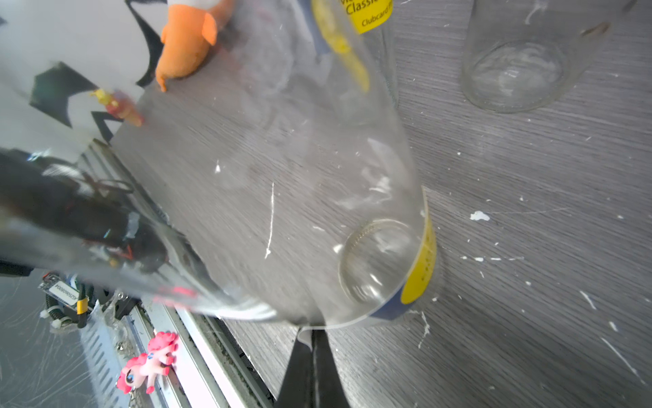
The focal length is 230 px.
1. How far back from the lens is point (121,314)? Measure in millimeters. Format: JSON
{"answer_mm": 258}
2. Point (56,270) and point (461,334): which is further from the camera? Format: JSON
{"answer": "point (56,270)"}
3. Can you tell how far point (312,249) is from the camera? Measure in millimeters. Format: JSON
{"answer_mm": 202}
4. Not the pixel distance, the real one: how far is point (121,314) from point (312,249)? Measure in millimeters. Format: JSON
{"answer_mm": 238}
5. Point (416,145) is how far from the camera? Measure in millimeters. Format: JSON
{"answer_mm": 191}
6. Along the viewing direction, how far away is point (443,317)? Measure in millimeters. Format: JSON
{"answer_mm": 147}
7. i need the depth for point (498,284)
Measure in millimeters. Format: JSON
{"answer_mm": 142}
